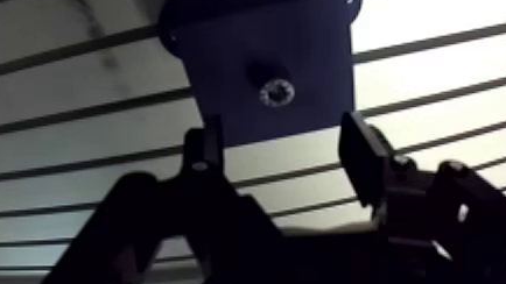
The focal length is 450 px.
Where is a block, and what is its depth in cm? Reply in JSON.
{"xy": [260, 35], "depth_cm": 18.5}
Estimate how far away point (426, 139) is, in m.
0.32
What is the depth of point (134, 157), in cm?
33.6
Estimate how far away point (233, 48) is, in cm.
18.9
